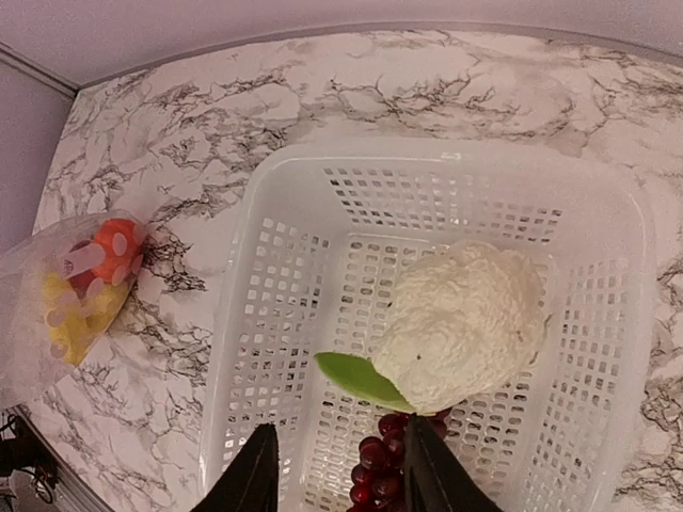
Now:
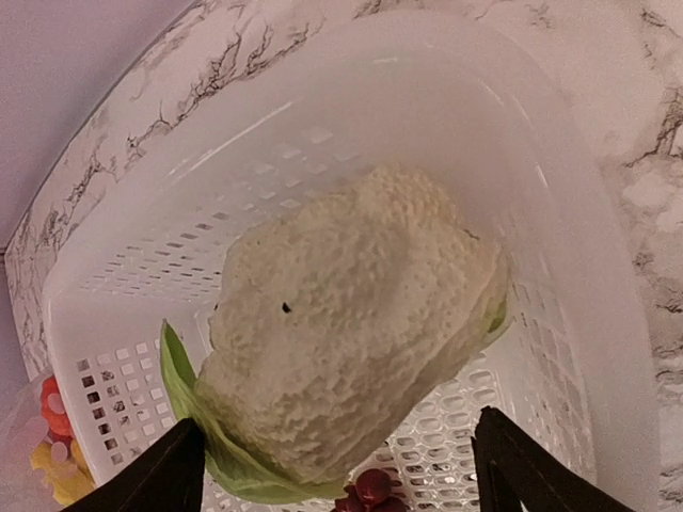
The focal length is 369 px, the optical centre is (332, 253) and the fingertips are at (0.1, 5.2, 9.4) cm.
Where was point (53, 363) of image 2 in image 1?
[246, 207]
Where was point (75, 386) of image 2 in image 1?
[253, 235]
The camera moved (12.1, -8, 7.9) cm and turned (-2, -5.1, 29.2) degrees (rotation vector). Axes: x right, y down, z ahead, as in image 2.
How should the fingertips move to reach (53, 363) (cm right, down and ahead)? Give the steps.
Same point in image 1: (246, 207)
Lens distortion: too large to triangulate
Estimated depth ≈ 17.3 cm
Right of the camera ≈ -17.0 cm
Down from the camera ≈ 6.7 cm
From the fingertips = (right, down, depth) − fingertips = (-17.0, 6.7, 17.3) − (0.1, 5.2, 9.4) = (-17.1, 1.5, 7.9) cm
Is that point where the fingertips would close? no
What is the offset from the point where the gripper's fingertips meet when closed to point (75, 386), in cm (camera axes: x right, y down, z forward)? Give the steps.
Same point in image 1: (253, 235)
Lens distortion: too large to triangulate
Estimated depth ≈ 17.4 cm
Right of the camera ≈ -15.5 cm
Down from the camera ≈ 8.0 cm
From the fingertips = (right, down, depth) − fingertips = (-15.5, 8.0, 17.4) − (0.1, 5.2, 9.4) = (-15.6, 2.8, 8.0) cm
Is that point where the fingertips would close? no
